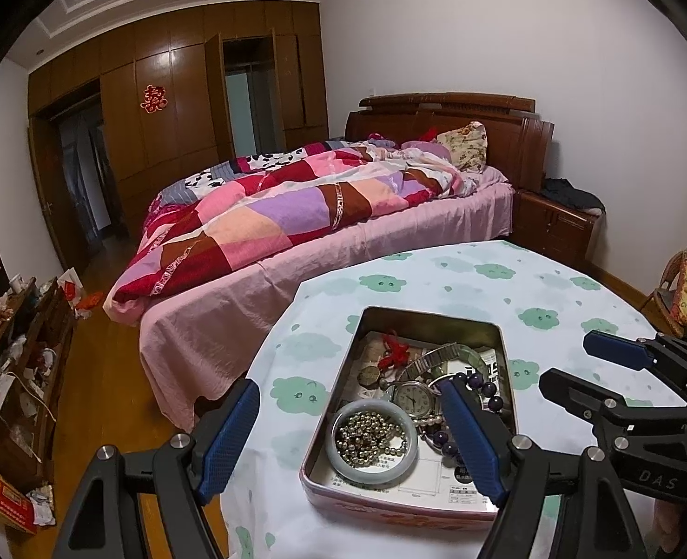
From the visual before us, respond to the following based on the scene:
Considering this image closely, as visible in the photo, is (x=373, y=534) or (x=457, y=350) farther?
(x=457, y=350)

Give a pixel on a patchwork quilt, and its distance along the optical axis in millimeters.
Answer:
(300, 209), 922 millimeters

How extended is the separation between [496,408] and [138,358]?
1545 mm

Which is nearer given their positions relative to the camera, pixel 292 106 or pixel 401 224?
pixel 401 224

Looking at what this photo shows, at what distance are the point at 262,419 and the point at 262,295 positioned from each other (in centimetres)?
60.4

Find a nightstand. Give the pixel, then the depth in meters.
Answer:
[556, 223], 1.263 meters

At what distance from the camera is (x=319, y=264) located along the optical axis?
2.939ft

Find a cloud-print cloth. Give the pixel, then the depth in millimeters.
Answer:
[509, 284], 391 millimeters

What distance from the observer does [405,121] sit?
2118 mm

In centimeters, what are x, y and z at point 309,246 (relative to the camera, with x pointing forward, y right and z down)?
(90.3, -10.8, -10.5)

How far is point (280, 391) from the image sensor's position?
0.858 feet

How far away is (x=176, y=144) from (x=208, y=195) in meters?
2.156

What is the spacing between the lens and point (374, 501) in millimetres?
128

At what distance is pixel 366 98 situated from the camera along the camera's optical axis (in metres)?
2.491

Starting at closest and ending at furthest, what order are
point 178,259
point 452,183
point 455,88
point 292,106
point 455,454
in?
point 455,454 < point 178,259 < point 452,183 < point 455,88 < point 292,106

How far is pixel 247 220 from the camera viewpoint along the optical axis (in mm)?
850

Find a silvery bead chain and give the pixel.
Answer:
(370, 435)

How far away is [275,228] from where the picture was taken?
2.839 ft

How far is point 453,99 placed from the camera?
5.652 ft

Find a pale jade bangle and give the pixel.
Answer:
(374, 468)

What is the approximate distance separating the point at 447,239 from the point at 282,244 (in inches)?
28.78

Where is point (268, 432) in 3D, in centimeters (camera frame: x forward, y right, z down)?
(22.0, -6.7, 13.3)

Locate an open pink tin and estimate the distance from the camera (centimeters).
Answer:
(393, 509), 12.8 centimeters
